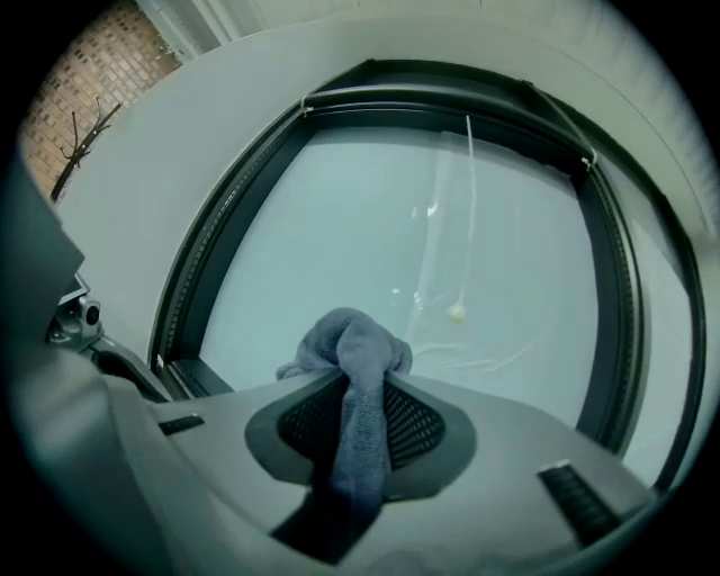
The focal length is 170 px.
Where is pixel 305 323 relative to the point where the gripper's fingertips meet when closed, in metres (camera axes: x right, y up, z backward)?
(-0.081, -0.007, -0.152)

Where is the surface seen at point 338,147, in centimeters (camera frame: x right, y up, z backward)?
(-6.0, 35.8, -37.0)

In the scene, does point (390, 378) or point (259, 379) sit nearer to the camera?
point (390, 378)

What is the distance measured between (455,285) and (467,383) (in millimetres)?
139

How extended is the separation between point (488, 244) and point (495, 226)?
0.043 m

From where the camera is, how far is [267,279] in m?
0.297

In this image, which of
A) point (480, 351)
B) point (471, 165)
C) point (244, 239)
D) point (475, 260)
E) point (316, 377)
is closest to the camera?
point (316, 377)

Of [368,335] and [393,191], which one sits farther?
[393,191]

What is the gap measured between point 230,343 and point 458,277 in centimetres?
42.6

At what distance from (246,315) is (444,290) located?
34.6cm

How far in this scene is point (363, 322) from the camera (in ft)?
0.354

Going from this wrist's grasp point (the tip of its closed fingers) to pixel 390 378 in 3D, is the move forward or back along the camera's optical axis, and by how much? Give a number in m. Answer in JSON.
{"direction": "back", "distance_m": 0.019}

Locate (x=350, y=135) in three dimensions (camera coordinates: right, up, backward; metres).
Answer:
(-0.030, 0.413, -0.378)

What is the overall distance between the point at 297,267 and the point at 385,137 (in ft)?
1.276

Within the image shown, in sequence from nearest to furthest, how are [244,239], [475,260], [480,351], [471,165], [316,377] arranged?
[316,377] < [480,351] < [475,260] < [471,165] < [244,239]

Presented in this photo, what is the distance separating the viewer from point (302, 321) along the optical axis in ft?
0.854

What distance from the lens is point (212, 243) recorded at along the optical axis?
0.282 meters

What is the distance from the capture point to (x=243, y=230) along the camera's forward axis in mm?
339

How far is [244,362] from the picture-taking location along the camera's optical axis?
10.25 inches

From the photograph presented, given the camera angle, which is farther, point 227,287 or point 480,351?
point 227,287

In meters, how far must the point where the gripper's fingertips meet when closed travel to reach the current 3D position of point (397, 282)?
0.163

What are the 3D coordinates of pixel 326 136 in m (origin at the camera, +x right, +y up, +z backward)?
(-0.100, 0.436, -0.398)

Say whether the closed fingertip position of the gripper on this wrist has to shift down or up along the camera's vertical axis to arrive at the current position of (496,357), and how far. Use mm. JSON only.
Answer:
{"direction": "down", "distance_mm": 47}

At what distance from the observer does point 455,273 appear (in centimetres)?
23.4

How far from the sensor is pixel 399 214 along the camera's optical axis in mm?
279

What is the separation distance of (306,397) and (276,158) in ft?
1.662

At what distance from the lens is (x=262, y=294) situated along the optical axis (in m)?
0.291
